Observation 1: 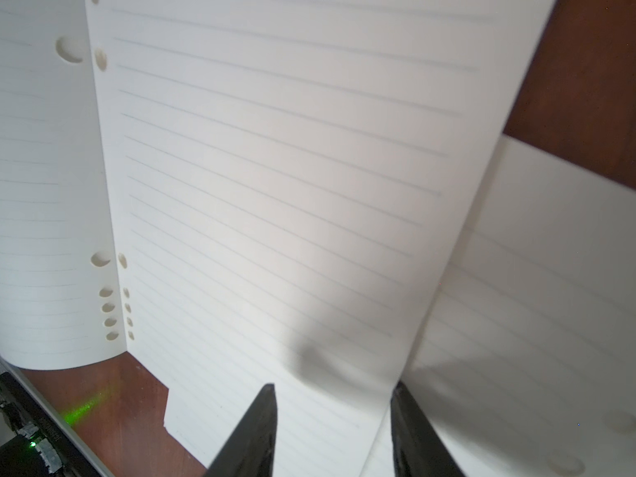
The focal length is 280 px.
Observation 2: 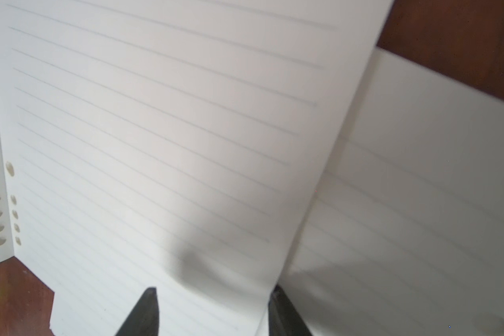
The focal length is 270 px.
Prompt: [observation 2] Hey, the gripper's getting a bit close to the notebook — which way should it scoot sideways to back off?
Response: Right.

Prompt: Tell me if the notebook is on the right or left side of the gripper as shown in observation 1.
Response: Left.

